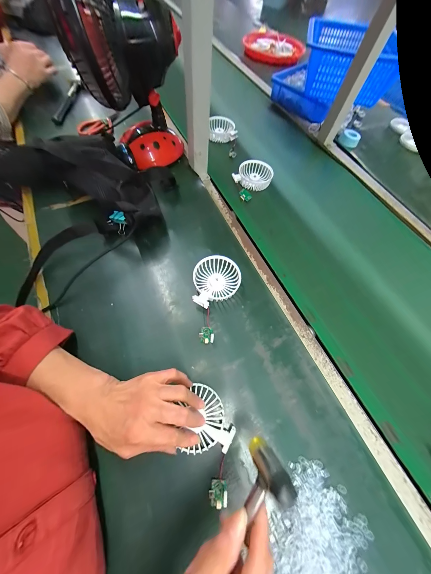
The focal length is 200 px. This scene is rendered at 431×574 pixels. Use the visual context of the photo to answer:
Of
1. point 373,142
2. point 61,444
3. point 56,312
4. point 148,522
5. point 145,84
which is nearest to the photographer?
point 61,444

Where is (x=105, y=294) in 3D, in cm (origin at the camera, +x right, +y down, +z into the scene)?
(-21.6, 1.4, 39.7)

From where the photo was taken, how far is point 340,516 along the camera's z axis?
0.27 meters

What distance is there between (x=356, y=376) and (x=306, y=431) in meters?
0.52

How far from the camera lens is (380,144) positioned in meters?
0.65

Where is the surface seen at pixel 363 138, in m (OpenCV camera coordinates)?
(0.470, -0.471, 0.639)

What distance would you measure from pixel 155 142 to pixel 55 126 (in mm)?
419

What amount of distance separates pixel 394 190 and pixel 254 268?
0.52 meters

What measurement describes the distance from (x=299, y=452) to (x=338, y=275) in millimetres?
583

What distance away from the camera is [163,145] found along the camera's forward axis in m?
0.53

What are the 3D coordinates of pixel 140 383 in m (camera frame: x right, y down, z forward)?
(-0.100, 0.130, 0.269)

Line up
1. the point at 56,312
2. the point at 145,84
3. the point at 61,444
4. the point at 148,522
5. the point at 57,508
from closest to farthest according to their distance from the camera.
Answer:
the point at 57,508
the point at 61,444
the point at 148,522
the point at 56,312
the point at 145,84

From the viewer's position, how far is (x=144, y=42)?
0.39 meters

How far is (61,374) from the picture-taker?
26.6 centimetres

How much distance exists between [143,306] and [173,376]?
155mm

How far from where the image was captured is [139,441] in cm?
22.5

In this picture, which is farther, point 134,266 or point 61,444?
point 134,266

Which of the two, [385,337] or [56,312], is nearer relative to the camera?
[56,312]

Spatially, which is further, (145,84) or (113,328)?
(145,84)

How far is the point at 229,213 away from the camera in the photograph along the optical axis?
492mm

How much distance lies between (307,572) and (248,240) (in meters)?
0.50

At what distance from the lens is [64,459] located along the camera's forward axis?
8.95 inches

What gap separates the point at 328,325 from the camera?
0.74 m
